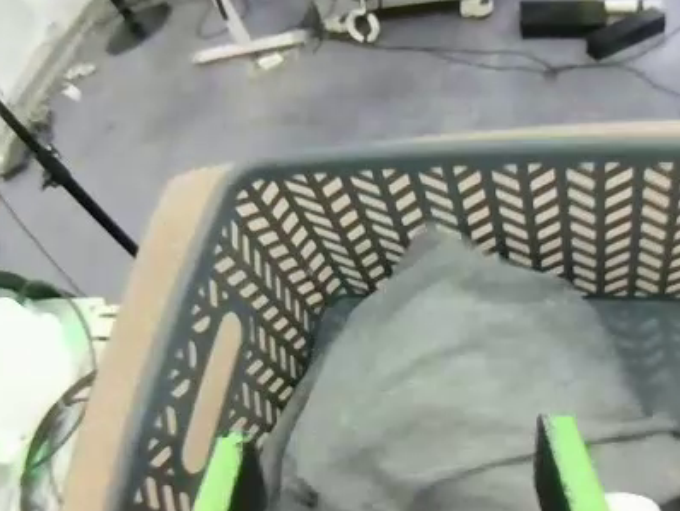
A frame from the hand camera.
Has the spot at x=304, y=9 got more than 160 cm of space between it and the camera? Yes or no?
Yes.

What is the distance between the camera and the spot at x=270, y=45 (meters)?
About 2.220 m.

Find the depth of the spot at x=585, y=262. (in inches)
About 12.3 in.

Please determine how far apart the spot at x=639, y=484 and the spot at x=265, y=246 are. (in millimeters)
About 226 mm.

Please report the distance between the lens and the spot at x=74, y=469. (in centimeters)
About 40.9 cm.

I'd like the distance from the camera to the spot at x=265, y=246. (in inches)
About 13.6 in.

